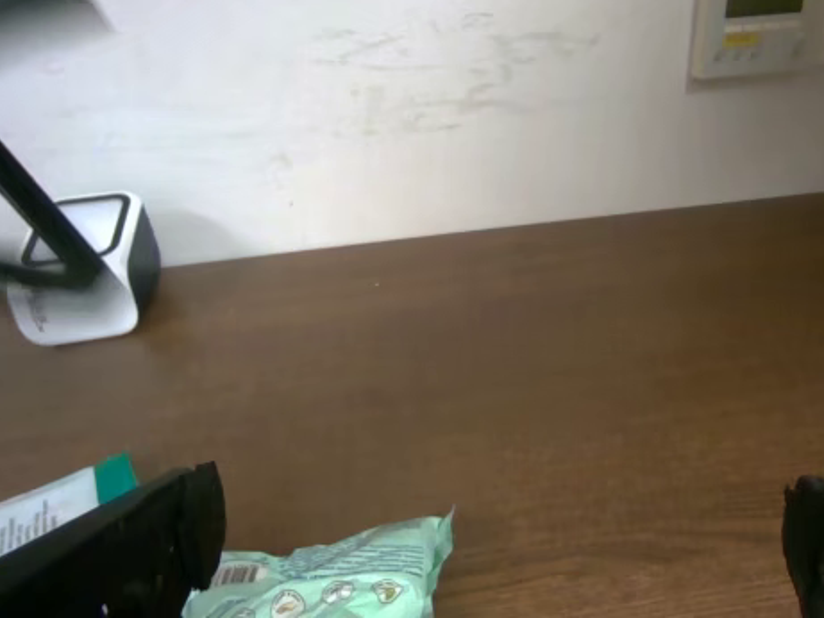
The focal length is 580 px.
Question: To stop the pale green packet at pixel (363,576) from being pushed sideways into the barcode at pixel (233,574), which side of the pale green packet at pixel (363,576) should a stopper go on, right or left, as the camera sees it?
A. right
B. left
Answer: B. left

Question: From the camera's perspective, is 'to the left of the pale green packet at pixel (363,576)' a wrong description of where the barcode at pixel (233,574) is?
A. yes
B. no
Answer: B. no

